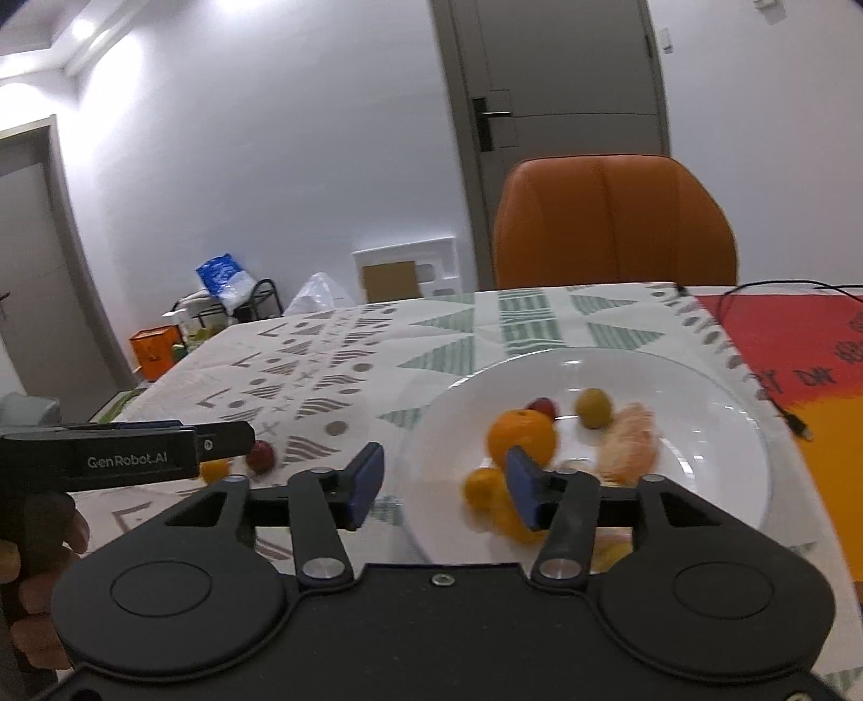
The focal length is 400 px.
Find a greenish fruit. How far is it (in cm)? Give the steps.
Pixel: (594, 409)
Opposite edges: (594, 388), (594, 430)
Apparent span = 430 - 388 = 42 px
Physical span ~ 2.8 cm
Distance = focal length * physical span / apparent span = 400 * 2.8 / 42 = 26.7 cm
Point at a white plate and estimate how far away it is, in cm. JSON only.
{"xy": [718, 432], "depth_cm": 20.2}
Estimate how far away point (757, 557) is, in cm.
4.7
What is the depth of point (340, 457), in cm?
28.9
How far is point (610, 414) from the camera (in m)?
0.252
